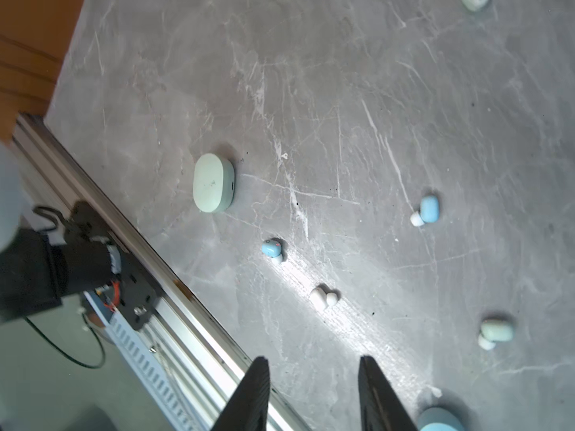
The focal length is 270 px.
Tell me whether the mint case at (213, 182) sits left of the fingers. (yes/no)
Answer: yes
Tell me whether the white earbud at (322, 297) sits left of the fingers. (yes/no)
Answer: no
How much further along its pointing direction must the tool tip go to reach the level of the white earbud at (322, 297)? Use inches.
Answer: 5.4 inches in the pointing direction.
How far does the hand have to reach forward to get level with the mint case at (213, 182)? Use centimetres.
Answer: Close to 20.6 centimetres.
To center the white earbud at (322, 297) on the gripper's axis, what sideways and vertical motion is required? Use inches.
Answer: You'd move 0.4 inches to the right and 3.7 inches down.
